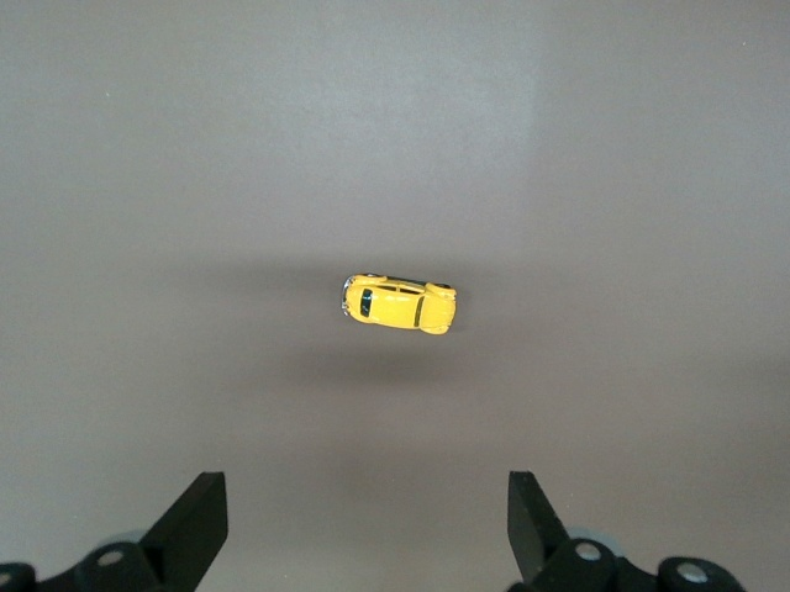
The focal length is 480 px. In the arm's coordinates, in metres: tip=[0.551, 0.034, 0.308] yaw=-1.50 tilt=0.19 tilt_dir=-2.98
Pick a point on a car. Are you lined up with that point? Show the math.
Car: at (398, 305)
Spot straight below the gripper: (381, 280)
Error right in the image ≈ 0.016 m
Error up in the image ≈ -0.020 m
Image right, in the arm's axes = (cos(yaw), sin(yaw)) = (cos(-1.50), sin(-1.50)) = (0.071, -0.997)
Image up, in the arm's axes = (-sin(yaw), cos(yaw)) = (0.997, 0.071)
Move = error right · image right + error up · image up = 0.016 · (0.071, -0.997) + (-0.020) · (0.997, 0.071) = (-0.019, -0.017) m
Goal = tip + move = (0.551, 0.034) + (-0.019, -0.017) = (0.532, 0.017) m
Length of the move = √((-0.019)² + (-0.017)²) = 0.025 m
Lined up (within 0.02 m)? 0.025 ≥ 0.02, so no
